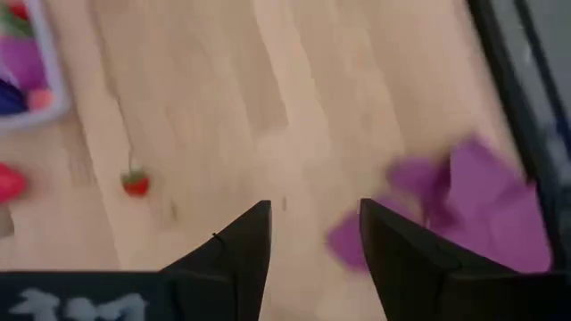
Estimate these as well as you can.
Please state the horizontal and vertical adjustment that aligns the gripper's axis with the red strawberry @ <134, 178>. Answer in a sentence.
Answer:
You'd move 18.7 centimeters to the left and 7.8 centimeters down.
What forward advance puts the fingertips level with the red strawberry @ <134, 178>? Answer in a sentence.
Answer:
I'd say 20.6 centimeters.
